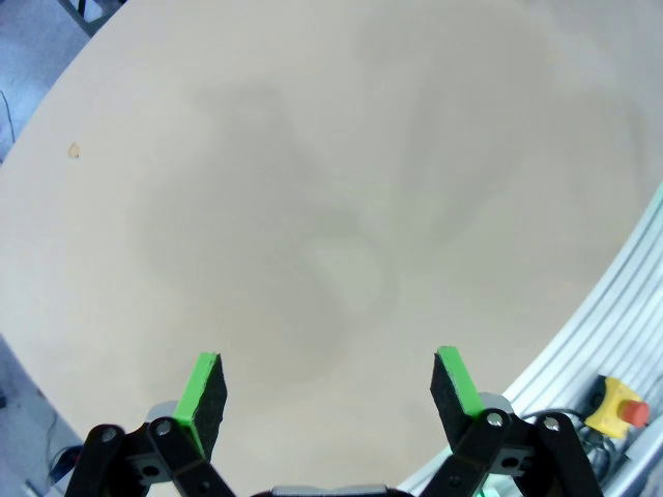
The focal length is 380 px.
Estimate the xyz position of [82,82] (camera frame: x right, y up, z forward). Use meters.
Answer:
(-0.276, 0.192, 0.323)

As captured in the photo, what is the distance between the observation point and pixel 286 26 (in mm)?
317

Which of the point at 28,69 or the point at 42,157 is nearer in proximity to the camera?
the point at 42,157

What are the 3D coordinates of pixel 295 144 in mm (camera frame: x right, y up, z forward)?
(-30, 97, 322)

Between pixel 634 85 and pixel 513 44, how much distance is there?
0.578 ft

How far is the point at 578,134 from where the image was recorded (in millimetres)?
314

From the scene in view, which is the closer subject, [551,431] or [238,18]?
[551,431]

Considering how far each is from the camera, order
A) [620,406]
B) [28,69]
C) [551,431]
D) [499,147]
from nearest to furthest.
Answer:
[551,431] < [499,147] < [620,406] < [28,69]

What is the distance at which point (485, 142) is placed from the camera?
317mm

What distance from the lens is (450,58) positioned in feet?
1.032

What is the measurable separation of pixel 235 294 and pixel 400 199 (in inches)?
6.63

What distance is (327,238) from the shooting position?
1.065 ft

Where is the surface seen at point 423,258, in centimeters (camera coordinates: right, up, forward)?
(8.1, -0.3, 32.3)

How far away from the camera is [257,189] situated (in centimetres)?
32.4

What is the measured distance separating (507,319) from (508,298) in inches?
0.78

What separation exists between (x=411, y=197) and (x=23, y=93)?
183.3 centimetres

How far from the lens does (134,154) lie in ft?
1.068

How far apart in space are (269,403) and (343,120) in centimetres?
26.8

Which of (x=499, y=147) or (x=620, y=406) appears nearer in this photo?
(x=499, y=147)

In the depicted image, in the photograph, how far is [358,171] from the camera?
0.322 m

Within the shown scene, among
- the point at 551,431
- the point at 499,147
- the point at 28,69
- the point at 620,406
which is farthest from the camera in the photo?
the point at 28,69

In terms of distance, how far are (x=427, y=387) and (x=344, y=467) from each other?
4.58 inches

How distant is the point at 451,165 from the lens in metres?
0.319
